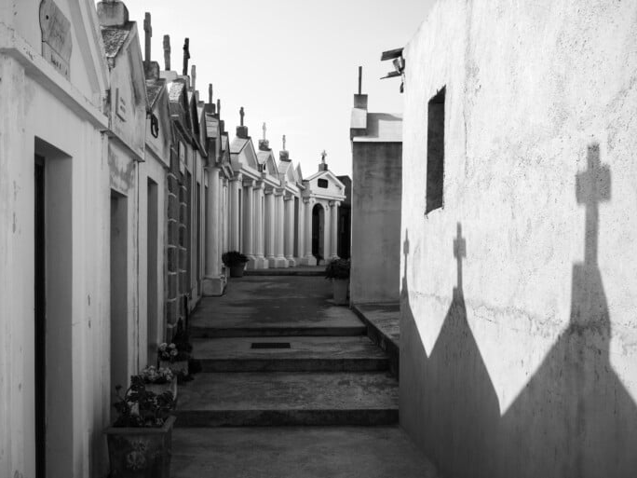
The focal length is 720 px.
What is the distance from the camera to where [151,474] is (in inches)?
192

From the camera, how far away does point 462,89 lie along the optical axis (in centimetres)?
510

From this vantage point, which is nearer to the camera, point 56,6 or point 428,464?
point 56,6

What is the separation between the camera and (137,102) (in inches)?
246

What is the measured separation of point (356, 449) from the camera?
21.8 feet

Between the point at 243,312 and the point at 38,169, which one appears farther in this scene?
the point at 243,312

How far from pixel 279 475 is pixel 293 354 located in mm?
3512

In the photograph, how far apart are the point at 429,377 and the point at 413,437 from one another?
0.97 metres

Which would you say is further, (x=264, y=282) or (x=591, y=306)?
(x=264, y=282)

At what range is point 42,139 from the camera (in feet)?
12.0

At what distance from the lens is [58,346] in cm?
422

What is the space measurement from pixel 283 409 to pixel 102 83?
3971mm

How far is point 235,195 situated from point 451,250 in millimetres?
15841

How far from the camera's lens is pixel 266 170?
78.5 ft

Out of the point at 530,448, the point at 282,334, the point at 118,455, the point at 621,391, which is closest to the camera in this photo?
the point at 621,391

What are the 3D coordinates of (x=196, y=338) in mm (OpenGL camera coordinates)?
(-1809, -1472, -10617)

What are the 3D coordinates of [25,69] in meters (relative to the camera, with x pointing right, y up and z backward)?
(-1.36, 0.79, -3.32)

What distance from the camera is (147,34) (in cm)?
797

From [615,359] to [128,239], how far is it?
425 cm

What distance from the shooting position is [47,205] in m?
4.19

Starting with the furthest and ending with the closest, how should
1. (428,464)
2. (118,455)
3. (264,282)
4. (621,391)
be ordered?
(264,282) → (428,464) → (118,455) → (621,391)

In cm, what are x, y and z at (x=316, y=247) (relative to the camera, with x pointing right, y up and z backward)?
(-10, -36, -3085)

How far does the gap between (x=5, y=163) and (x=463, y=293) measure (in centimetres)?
315
